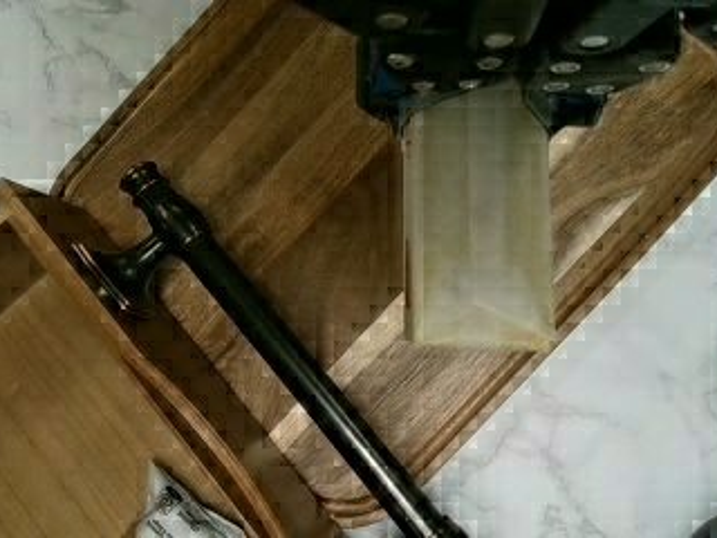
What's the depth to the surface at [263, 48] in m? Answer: 0.461 m.
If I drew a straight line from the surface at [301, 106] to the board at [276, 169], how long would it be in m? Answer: 0.045 m.
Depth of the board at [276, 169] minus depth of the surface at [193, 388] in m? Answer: 0.065 m.
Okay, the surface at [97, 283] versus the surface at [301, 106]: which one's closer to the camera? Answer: The surface at [97, 283].
